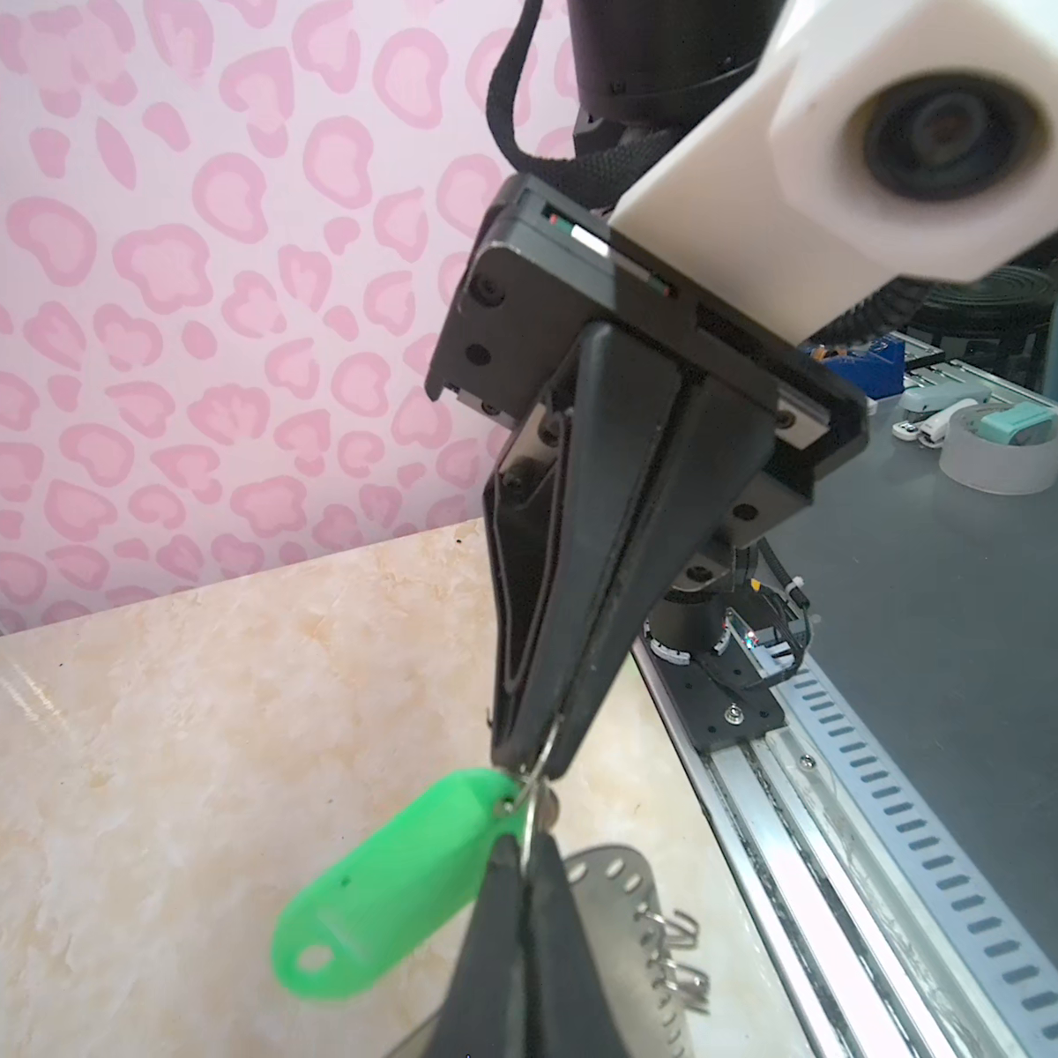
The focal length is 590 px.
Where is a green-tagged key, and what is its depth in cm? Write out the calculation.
Location: (393, 889)
Edges: (282, 985), (522, 783)
Apparent size = sqrt((522 - 282)^2 + (985 - 783)^2) = 314 px
Real size: about 5.2 cm
Depth = focal length * real size / apparent size = 590 * 5.2 / 314 = 9.8 cm
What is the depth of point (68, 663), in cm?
62.7
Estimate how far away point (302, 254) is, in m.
0.606
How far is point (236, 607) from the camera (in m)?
0.653
